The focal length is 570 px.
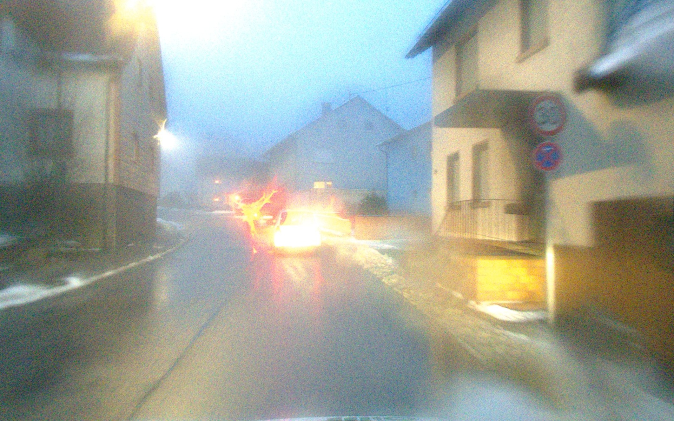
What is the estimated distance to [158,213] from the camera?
86.9 feet

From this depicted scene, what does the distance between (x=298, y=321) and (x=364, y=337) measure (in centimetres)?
119

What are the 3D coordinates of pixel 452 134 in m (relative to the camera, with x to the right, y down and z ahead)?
(2.82, -1.79, 14.53)

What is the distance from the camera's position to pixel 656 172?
706 centimetres

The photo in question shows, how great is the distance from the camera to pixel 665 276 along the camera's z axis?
6803 millimetres

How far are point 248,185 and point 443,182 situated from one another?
4395 centimetres

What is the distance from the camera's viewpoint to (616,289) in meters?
7.76

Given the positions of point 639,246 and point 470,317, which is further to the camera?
point 470,317

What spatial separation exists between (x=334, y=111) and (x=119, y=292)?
3999 centimetres

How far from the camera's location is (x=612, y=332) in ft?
25.5

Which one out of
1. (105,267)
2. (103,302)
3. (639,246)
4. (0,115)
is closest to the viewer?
(639,246)

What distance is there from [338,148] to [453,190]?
115 feet

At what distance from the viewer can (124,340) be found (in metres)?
6.80

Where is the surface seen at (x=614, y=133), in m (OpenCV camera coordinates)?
(3.76, -0.96, 7.83)

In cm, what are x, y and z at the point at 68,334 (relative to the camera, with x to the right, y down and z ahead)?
(-340, 151, 703)

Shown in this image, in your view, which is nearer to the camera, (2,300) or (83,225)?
(2,300)

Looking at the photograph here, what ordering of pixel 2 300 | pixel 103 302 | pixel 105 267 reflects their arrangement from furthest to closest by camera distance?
pixel 105 267 > pixel 103 302 > pixel 2 300

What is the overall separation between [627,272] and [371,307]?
3677 mm

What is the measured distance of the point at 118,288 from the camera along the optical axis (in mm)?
11138

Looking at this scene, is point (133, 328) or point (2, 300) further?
point (2, 300)

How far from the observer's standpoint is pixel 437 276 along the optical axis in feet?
41.8

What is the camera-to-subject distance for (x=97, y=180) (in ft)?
58.4

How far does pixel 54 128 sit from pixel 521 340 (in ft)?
47.3
